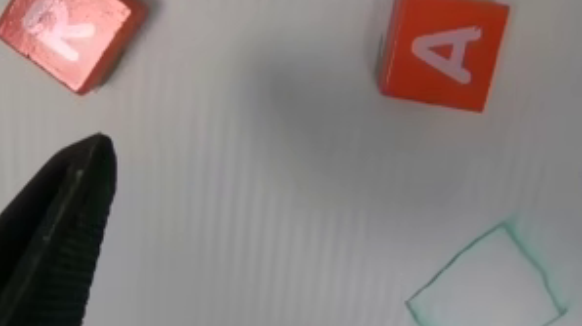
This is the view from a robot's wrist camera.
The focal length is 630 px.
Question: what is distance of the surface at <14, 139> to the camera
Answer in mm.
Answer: 197 millimeters from the camera.

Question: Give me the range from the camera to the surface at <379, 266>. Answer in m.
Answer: Its depth is about 0.205 meters.

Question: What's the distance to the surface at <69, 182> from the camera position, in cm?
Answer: 10.4 centimeters.

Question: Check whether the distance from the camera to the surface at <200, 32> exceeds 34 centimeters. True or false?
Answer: False

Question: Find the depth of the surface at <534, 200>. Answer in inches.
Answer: I'd estimate 7.7 inches.

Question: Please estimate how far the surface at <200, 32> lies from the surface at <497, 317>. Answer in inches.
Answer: Around 5.2 inches.

